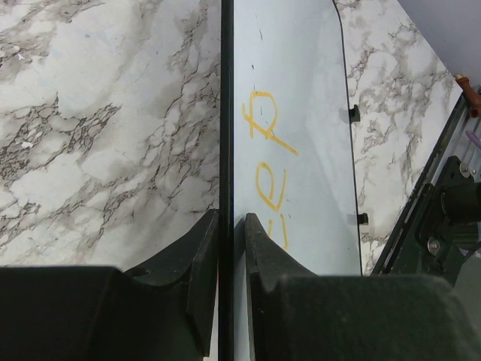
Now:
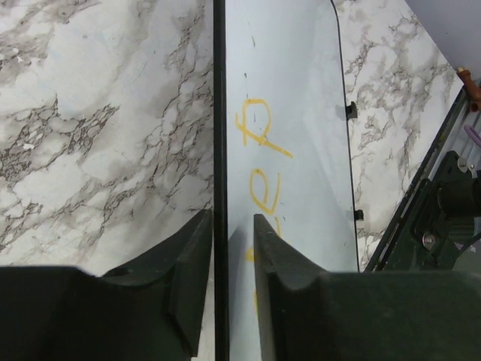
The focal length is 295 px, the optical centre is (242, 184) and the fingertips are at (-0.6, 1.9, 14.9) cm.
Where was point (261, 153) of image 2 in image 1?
[268, 147]
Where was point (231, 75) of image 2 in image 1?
[239, 65]
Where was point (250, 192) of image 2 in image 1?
[256, 186]
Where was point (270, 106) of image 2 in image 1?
[276, 100]
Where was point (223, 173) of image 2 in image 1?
[230, 163]
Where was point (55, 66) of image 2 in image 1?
[57, 64]
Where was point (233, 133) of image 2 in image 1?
[240, 124]
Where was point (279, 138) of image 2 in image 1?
[285, 133]
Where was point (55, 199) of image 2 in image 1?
[53, 199]
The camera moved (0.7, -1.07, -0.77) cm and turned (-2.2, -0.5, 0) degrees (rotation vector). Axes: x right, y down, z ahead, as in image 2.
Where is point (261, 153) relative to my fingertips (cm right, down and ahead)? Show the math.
Match in image 1: (268, 147)
Lens distortion: small
Corrected for the turn = (268, 147) rotated by (2.2, 0.5, 0) degrees = (271, 135)
Parallax in y = 135 - 153 = -18 px
Pixels from centre = 135 - 184 = -49 px
Depth = (focal length * move down - pixels from centre * move ahead) / parallax = (295 * (-1.07) - (-49) * (-0.77)) / (-18) = (-315.65 - 37.73) / (-18) = -353.38 / (-18) = 19.6 cm
Right of the camera = (x - centre x) * depth / focal length = (261 - 242) * 19.6 / 295 = 1.3 cm
Down from the camera = (y - centre y) * depth / focal length = (153 - 184) * 19.6 / 295 = -2.1 cm
Offset = (right, down, depth) - fingertips = (1.3, -2.1, 19.6) - (-0.6, 1.9, 14.9) = (1.9, -4.0, 4.7) cm
Between the fingers? no
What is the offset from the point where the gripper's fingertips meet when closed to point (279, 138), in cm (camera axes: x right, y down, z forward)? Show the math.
Match in image 1: (285, 133)
Lens distortion: small
Corrected for the turn = (285, 133) rotated by (2.2, 0.5, 0) degrees = (288, 121)
Parallax in y = 121 - 138 = -17 px
Pixels from centre = 121 - 184 = -63 px
Depth = (focal length * move down - pixels from centre * move ahead) / parallax = (295 * (-1.07) - (-63) * (-0.77)) / (-17) = (-315.65 - 48.51) / (-17) = -364.16 / (-17) = 21.4 cm
Right of the camera = (x - centre x) * depth / focal length = (279 - 242) * 21.4 / 295 = 2.7 cm
Down from the camera = (y - centre y) * depth / focal length = (138 - 184) * 21.4 / 295 = -3.3 cm
Offset = (right, down, depth) - fingertips = (2.7, -3.3, 21.4) - (-0.6, 1.9, 14.9) = (3.3, -5.2, 6.5) cm
Between the fingers? no
